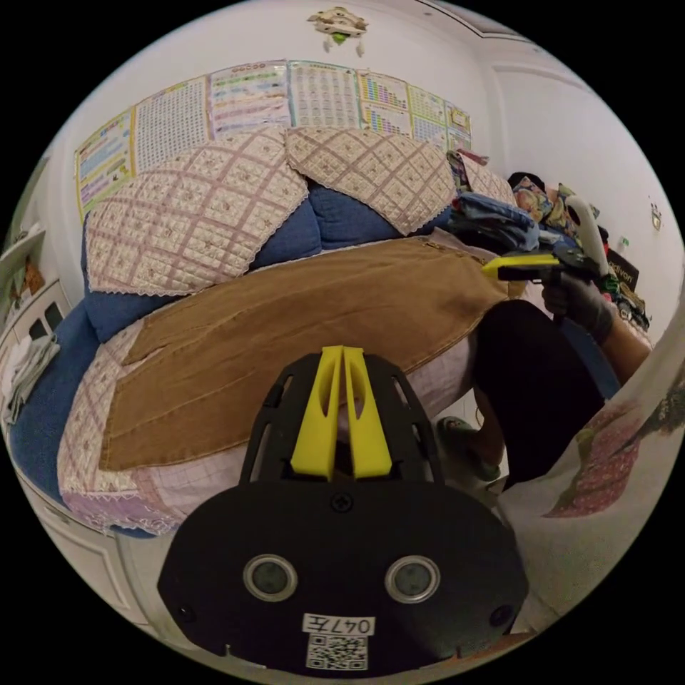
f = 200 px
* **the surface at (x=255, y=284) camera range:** 853 millimetres
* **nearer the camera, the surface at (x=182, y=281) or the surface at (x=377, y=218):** the surface at (x=182, y=281)
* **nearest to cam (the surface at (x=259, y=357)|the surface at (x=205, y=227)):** the surface at (x=259, y=357)
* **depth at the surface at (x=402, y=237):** 1328 millimetres
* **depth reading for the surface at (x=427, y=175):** 1189 millimetres
